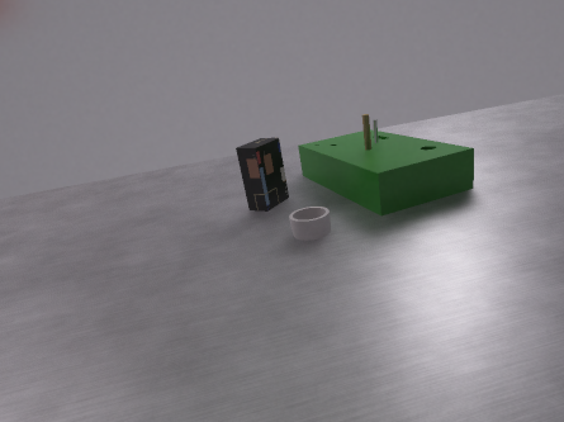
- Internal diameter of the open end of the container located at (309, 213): 0.025 metres
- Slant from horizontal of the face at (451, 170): 90°
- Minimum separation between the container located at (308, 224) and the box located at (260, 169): 0.060 metres
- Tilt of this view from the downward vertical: 71°
